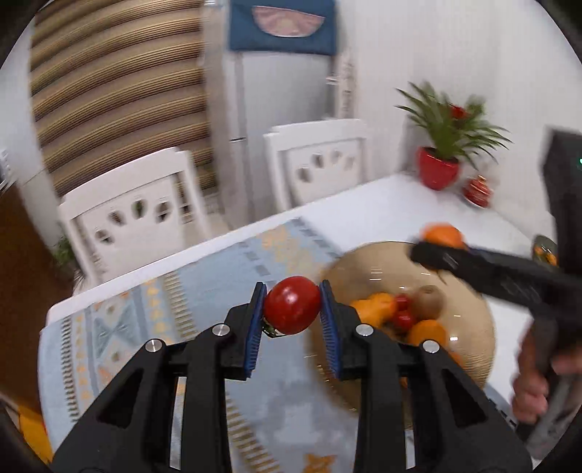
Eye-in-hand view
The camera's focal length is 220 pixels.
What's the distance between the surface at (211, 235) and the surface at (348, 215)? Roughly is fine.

around 34cm

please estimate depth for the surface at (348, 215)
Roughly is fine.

around 51cm

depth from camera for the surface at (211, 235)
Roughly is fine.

around 54cm

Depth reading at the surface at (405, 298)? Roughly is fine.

around 29cm

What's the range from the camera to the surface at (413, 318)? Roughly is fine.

around 27cm

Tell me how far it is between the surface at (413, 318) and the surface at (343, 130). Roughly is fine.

around 55cm

